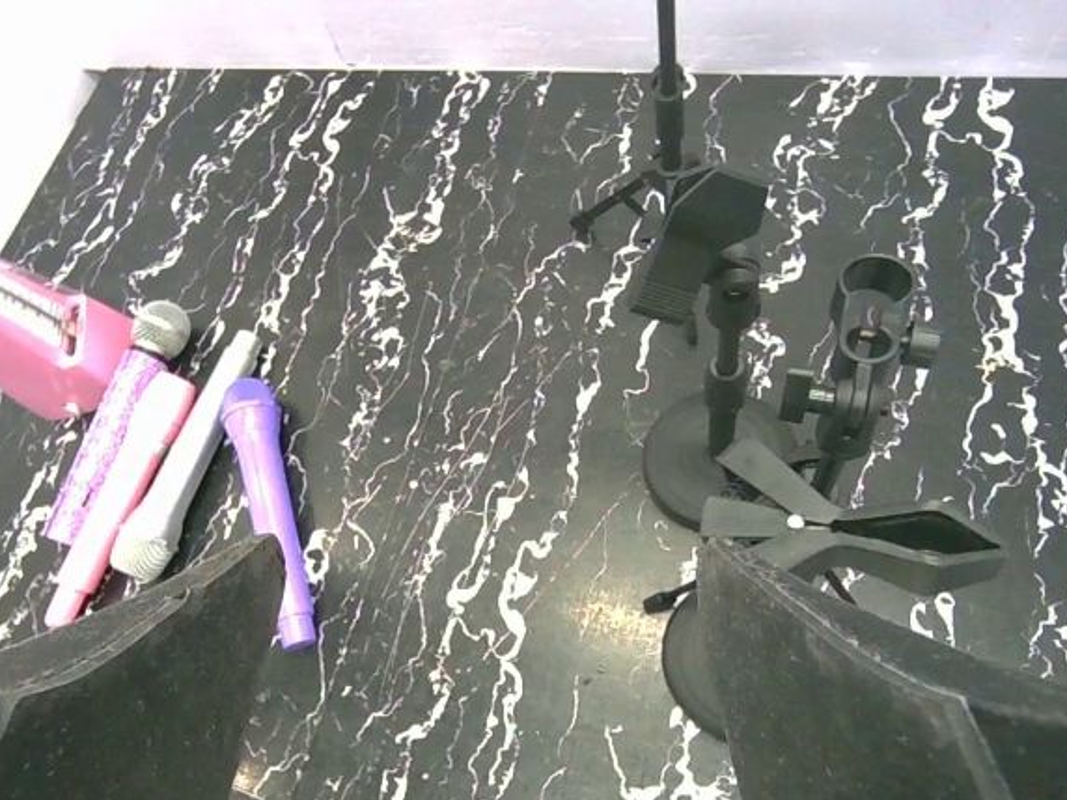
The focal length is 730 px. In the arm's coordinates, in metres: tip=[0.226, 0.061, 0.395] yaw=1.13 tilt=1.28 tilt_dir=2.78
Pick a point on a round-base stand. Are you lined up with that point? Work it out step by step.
Round-base stand: pixel (681, 470)
Where the gripper would land if it went straight down: (637, 706)
Gap right in the image ≈ 0.045 m
Gap up in the image ≈ 0.158 m
Image right, in the arm's axes = (cos(yaw), sin(yaw)) = (cos(1.13), sin(1.13)) = (0.427, 0.904)
Image up, in the arm's axes = (-sin(yaw), cos(yaw)) = (-0.904, 0.427)
Move = gap right × image right + gap up × image up = 0.045 × (0.427, 0.904) + 0.158 × (-0.904, 0.427) = (-0.124, 0.108) m
Target = tip + move = (0.226, 0.061) + (-0.124, 0.108) = (0.102, 0.169) m
Length of the move = √((-0.124)² + 0.108²) = 0.164 m
Lined up (within 0.02 m)? 0.164 ≥ 0.02, so no
